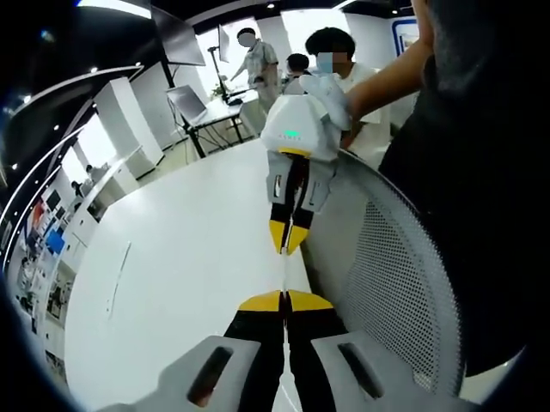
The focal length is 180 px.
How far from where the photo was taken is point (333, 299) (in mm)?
256

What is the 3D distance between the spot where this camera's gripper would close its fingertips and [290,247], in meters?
0.103

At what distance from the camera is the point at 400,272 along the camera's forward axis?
16.3cm

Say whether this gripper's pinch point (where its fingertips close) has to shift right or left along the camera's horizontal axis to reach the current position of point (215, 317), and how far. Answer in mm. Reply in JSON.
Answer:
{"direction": "left", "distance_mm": 113}

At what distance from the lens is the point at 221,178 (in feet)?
1.947

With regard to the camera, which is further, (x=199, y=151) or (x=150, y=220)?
(x=199, y=151)

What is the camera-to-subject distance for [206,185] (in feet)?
1.937

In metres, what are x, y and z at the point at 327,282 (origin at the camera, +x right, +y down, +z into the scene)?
(0.080, 0.128, 0.279)

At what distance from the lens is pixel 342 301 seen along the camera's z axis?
0.806 ft

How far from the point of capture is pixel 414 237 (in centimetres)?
14.4

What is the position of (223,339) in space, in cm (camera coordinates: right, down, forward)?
(-2.2, 5.3, 5.6)

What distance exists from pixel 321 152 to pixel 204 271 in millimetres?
332

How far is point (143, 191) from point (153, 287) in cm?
65.3

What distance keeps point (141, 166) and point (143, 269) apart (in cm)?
411.0

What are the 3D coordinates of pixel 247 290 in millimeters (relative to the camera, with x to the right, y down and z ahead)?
(-57, 150, 296)

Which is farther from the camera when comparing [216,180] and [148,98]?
[148,98]

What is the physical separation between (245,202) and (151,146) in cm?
434.2

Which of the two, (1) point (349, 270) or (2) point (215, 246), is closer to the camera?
(1) point (349, 270)

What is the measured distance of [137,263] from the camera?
403 millimetres

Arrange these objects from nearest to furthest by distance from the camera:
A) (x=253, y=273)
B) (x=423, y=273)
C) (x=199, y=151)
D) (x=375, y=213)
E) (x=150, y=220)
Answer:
(x=423, y=273)
(x=375, y=213)
(x=253, y=273)
(x=150, y=220)
(x=199, y=151)

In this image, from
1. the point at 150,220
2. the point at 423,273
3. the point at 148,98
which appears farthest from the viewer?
the point at 148,98

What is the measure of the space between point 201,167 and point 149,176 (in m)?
3.633

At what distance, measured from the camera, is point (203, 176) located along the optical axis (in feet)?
2.130

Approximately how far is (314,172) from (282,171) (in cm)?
3.8

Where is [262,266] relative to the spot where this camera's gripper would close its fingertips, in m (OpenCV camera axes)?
(-0.030, 0.062, 0.201)

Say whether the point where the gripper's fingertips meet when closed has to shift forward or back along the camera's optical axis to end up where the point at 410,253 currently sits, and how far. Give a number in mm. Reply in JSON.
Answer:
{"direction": "forward", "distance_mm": 26}

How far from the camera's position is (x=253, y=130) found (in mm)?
1928
